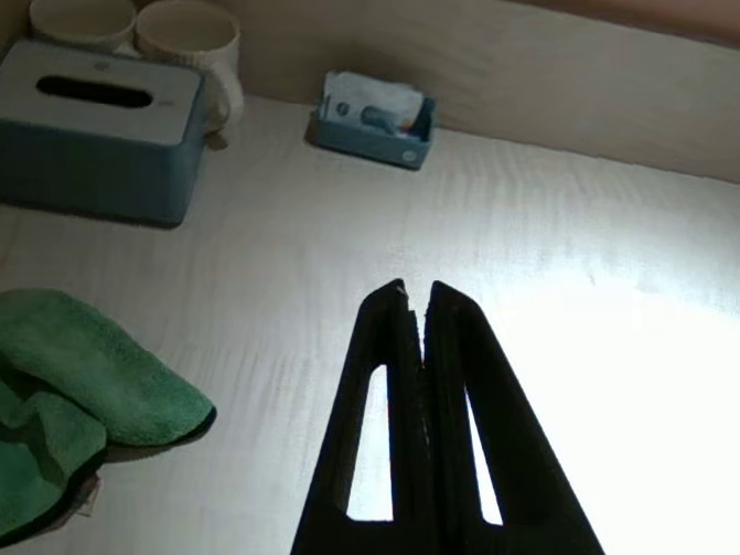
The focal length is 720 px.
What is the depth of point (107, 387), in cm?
44.8
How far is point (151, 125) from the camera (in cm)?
55.0
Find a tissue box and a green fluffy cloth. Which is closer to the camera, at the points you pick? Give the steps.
Tissue box: at (83, 116), depth ≈ 54.2 cm
Green fluffy cloth: at (49, 388), depth ≈ 44.1 cm
Compare the depths: 44.1 < 54.2
Answer: green fluffy cloth
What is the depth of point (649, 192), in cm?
76.9
